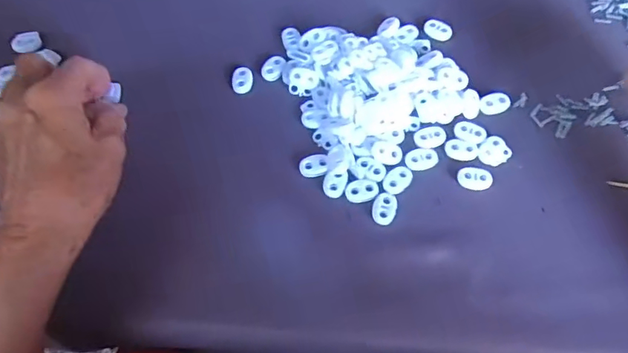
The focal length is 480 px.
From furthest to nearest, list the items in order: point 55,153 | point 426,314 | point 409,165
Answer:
1. point 409,165
2. point 426,314
3. point 55,153

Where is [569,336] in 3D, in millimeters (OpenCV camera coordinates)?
(155, 97, 292)

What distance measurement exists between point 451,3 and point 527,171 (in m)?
0.162

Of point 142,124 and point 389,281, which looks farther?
point 142,124

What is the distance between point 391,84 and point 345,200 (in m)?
0.095

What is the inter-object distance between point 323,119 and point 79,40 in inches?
9.22

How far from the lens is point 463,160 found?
1.111 ft

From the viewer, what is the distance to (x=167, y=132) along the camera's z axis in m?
0.355

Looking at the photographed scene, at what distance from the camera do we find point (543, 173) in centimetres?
33.4

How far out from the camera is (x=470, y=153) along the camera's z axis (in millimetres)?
340

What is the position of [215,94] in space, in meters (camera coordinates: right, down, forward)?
(-0.076, -0.063, 0.373)

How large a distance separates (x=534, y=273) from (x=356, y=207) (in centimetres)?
11.9

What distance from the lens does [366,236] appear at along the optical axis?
32.0 cm

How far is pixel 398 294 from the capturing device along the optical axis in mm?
306

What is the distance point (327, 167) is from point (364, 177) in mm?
26

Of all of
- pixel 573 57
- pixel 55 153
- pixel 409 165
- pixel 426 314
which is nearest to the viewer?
pixel 55 153

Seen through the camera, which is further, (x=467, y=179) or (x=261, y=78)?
(x=261, y=78)

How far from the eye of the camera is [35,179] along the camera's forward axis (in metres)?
0.263

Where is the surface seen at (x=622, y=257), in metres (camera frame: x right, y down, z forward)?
(0.196, 0.052, 0.306)

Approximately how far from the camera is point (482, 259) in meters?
0.309

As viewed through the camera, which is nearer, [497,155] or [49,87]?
[49,87]

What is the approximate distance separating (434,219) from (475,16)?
0.184 meters

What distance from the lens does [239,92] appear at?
370 millimetres
